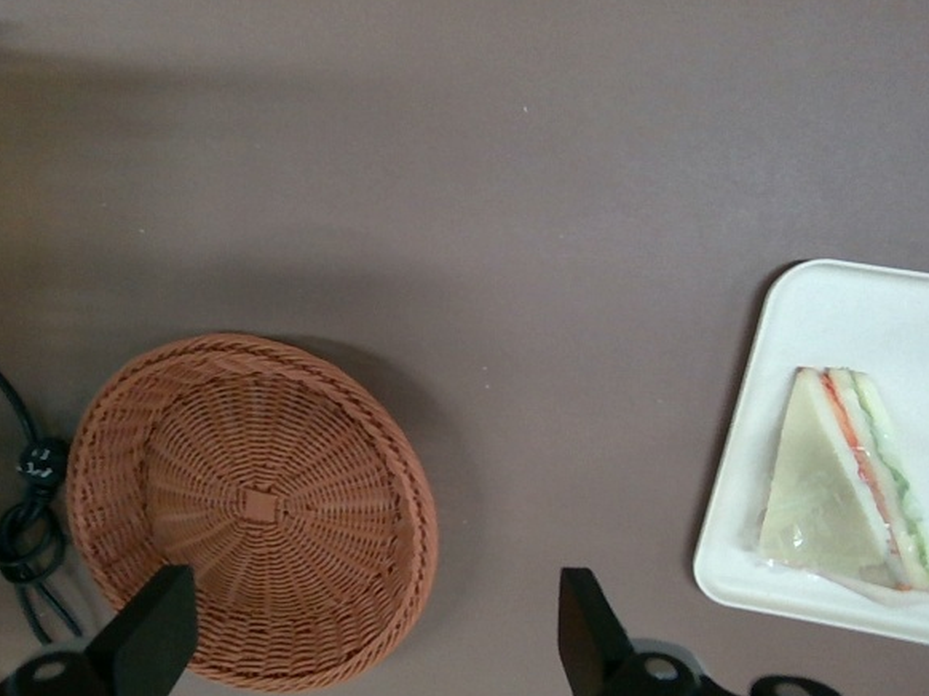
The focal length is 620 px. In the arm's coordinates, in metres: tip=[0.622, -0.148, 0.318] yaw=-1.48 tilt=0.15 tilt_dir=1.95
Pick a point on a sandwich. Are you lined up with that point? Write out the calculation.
Sandwich: at (842, 521)
Where the gripper would land: (468, 357)
Offset right in the image ~ 0.276 m
Offset up in the image ~ -0.119 m
Image right, in the arm's axes = (cos(yaw), sin(yaw)) = (cos(-1.48), sin(-1.48)) = (0.091, -0.996)
Image up, in the arm's axes = (-sin(yaw), cos(yaw)) = (0.996, 0.091)
Move = offset right * image right + offset up * image up = 0.276 * (0.091, -0.996) + (-0.119) * (0.996, 0.091) = (-0.093, -0.286) m
Target = tip + move = (0.622, -0.148) + (-0.093, -0.286) = (0.529, -0.434) m
Length of the move = sqrt((-0.093)**2 + (-0.286)**2) = 0.301 m
Lined up (within 0.02 m)? 0.301 >= 0.02, so no
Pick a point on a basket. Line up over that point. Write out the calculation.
Basket: at (230, 457)
Where the gripper would land: (468, 357)
Offset right in the image ~ -0.192 m
Offset up in the image ~ -0.082 m
Image right, in the arm's axes = (cos(yaw), sin(yaw)) = (cos(-1.48), sin(-1.48)) = (0.091, -0.996)
Image up, in the arm's axes = (-sin(yaw), cos(yaw)) = (0.996, 0.091)
Move = offset right * image right + offset up * image up = -0.192 * (0.091, -0.996) + (-0.082) * (0.996, 0.091) = (-0.099, 0.184) m
Target = tip + move = (0.622, -0.148) + (-0.099, 0.184) = (0.523, 0.036) m
Length of the move = sqrt((-0.099)**2 + 0.184**2) = 0.209 m
Lined up before moving (within 0.02 m)? 0.209 >= 0.02, so no
